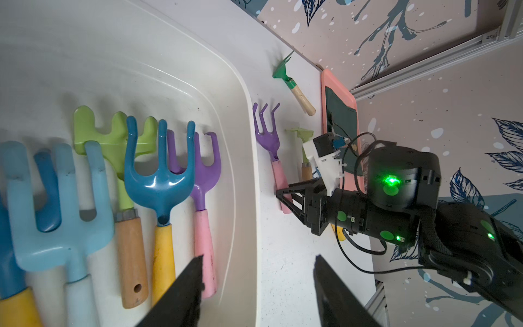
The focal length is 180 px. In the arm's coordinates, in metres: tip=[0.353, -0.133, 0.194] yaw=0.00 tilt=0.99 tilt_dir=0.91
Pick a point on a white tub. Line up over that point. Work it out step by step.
White tub: at (106, 56)
Where the gripper would land: (165, 236)
Gap right in the image ≈ -0.079 m
Gap up in the image ≈ 0.184 m
Image right, in the arm's axes = (cos(yaw), sin(yaw)) = (cos(0.00), sin(0.00)) = (1.000, 0.000)
Image up, in the arm's axes = (-sin(yaw), cos(yaw)) = (0.000, 1.000)
Move = gap right · image right + gap up · image up = -0.079 · (1.000, 0.000) + 0.184 · (0.000, 1.000) = (-0.079, 0.184) m
Target = tip + move = (0.353, -0.133) + (-0.079, 0.184) = (0.274, 0.051) m
Distance to move = √((-0.079)² + 0.184²) = 0.200 m
Lined up already (within 0.02 m)? 0.200 ≥ 0.02, so no
